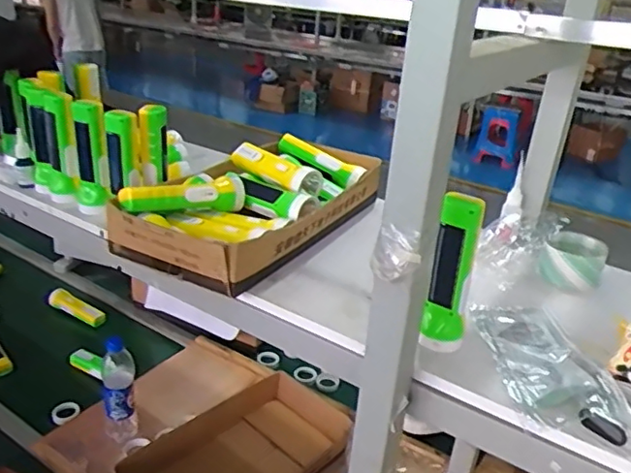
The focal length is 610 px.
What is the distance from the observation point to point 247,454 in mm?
1262

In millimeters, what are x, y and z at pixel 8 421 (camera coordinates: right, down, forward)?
(-648, 390, 1279)

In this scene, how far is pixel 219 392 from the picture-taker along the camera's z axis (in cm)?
146.2

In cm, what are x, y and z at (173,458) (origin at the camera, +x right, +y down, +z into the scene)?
(-26.8, 41.8, 114.0)

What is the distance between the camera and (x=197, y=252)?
0.714 m

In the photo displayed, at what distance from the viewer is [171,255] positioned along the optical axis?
0.742 meters

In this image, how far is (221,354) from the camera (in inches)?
61.02

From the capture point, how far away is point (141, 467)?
3.613 feet

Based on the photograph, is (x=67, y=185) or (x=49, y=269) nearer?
(x=67, y=185)

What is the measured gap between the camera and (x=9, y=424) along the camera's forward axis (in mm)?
1270

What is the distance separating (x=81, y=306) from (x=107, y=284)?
188 mm

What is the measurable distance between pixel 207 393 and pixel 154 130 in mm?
771

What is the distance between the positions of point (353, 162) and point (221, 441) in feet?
2.014

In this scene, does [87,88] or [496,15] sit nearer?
[496,15]

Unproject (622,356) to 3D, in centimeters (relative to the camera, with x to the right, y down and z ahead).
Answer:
(30.7, 12.0, 60.6)

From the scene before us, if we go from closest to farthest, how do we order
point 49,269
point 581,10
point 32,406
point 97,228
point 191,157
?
point 581,10, point 97,228, point 191,157, point 32,406, point 49,269

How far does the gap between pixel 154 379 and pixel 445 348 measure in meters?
1.009

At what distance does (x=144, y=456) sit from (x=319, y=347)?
0.550m

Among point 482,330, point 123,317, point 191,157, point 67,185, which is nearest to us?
point 482,330

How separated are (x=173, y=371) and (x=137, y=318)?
0.293 meters

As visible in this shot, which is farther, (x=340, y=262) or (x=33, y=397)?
(x=33, y=397)

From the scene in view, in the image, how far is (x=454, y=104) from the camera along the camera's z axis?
1.607 feet

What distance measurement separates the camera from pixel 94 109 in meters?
0.907
